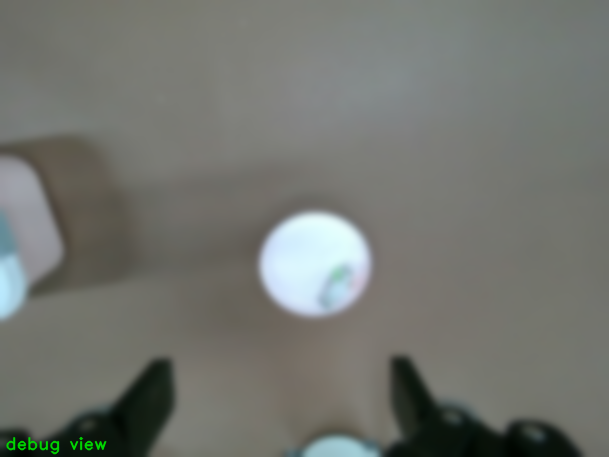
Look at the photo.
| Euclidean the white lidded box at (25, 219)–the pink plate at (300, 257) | 408 millimetres |
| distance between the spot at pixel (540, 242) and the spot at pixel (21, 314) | 929 millimetres |
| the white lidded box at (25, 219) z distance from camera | 517 millimetres |
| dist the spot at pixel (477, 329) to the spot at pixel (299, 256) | 358 millimetres |
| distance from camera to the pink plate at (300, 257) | 628 millimetres |
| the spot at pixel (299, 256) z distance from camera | 627 millimetres |
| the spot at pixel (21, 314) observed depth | 660 millimetres |
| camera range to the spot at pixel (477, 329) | 674 millimetres |
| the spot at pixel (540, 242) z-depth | 627 millimetres |
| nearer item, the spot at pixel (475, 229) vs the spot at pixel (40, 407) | the spot at pixel (475, 229) |
